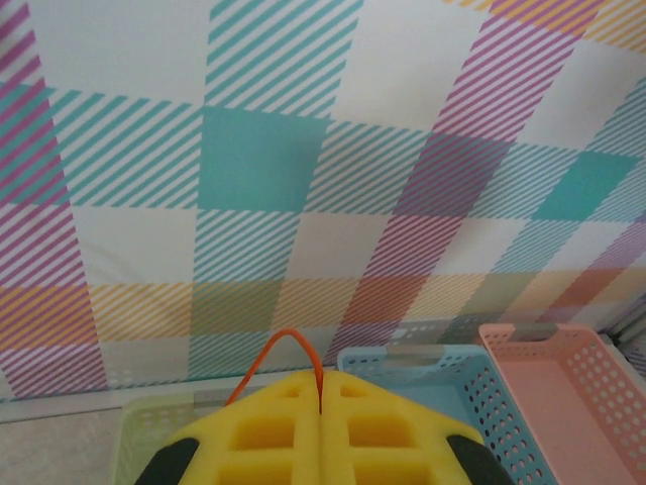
| the spot at [315, 289] depth value | 42.3 cm |
| sensor-to-spot at [100, 189] distance | 27.8 cm |
| Euclidean distance the spot at [315, 289] to the spot at [264, 402] | 34.8 cm |
| the spot at [103, 104] or the spot at [238, 448] nearer camera | the spot at [238, 448] |
| depth to the spot at [264, 402] | 7.5 cm |
| camera range to the spot at [620, 23] | 28.9 cm |
| true distance the spot at [226, 209] to the spot at [620, 23] | 32.6 cm |
| the spot at [226, 209] range from camera | 31.9 cm |
